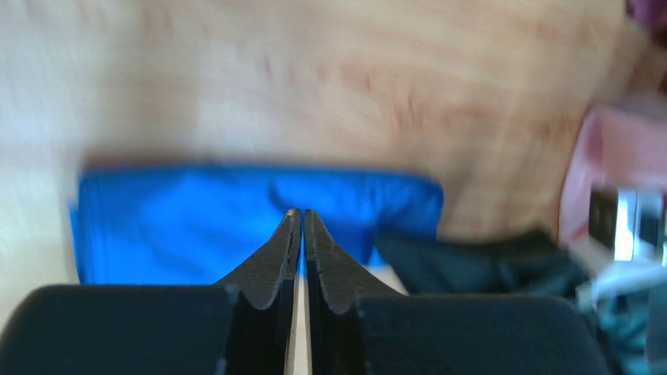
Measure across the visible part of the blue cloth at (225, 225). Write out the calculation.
Actual size ~ 25.6 cm
Endpoints: (72, 225), (437, 225)
Size in pixels = 437 - 72 = 365 px
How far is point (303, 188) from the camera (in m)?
0.245
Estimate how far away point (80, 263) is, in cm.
19.9
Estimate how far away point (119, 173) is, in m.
0.193
